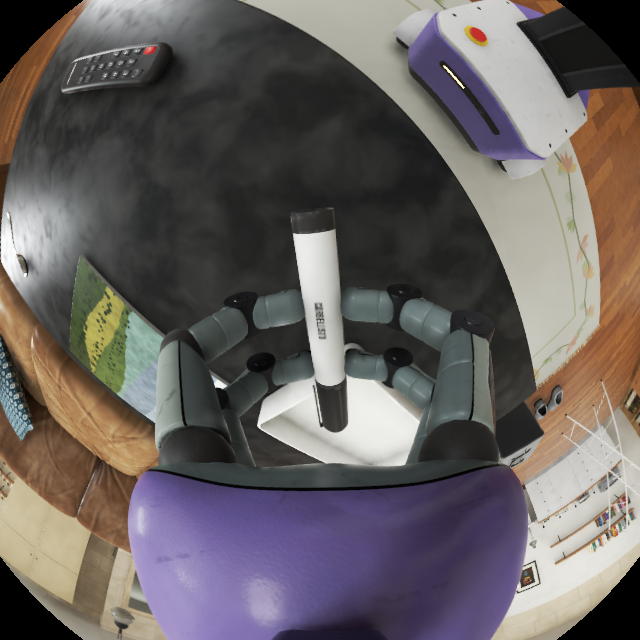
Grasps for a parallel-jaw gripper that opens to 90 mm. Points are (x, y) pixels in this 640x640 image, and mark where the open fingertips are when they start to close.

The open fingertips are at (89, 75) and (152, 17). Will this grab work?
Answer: No

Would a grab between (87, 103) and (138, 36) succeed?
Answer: Yes

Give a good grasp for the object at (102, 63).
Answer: [[97, 99], [123, 43]]

